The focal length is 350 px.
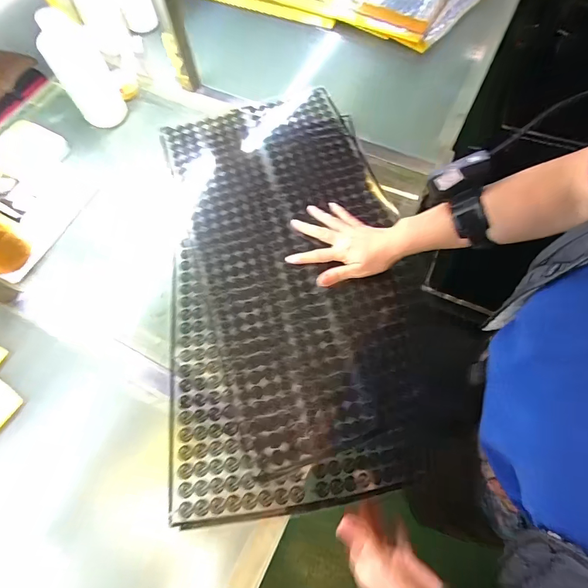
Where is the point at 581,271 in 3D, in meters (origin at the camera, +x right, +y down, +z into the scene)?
(0.178, -0.014, 0.215)

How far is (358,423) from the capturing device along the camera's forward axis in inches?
17.46

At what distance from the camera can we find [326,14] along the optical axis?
0.806 m

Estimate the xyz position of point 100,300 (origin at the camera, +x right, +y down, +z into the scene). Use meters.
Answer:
(-0.293, 0.009, 0.526)

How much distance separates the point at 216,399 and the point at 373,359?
21.7 cm

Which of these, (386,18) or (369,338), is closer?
(369,338)

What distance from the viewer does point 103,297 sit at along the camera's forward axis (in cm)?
52.7

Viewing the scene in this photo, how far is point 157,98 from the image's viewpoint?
0.713 metres

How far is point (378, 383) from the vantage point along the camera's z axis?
1.538 feet

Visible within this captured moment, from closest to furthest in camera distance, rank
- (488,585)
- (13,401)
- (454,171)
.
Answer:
(454,171)
(13,401)
(488,585)

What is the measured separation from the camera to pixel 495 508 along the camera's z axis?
49.2 centimetres

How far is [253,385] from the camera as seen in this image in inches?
17.99

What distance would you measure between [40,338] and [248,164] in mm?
425

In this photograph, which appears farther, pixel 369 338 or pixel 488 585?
pixel 488 585

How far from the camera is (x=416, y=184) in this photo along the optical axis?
0.582 m

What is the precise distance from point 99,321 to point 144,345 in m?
0.086

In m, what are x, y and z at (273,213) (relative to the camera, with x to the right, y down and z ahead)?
(-0.033, -0.132, 0.570)

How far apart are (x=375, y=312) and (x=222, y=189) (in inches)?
12.97

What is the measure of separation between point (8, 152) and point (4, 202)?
4.24 inches

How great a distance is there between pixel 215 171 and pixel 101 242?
0.227 meters

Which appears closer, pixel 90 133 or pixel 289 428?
pixel 289 428

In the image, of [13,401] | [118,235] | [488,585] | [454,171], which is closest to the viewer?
[454,171]

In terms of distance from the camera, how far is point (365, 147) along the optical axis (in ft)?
2.053
